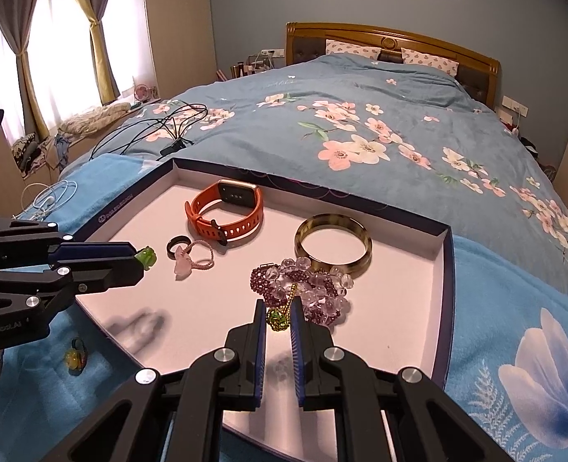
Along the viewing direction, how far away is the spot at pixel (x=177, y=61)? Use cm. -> 191.6 cm
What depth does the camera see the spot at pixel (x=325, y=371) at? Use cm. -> 7.2 cm
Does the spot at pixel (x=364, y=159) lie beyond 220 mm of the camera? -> yes
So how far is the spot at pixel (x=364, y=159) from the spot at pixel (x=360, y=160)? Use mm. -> 10 mm
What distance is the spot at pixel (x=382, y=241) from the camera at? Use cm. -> 20.2 cm
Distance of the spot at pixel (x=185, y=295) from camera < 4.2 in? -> no
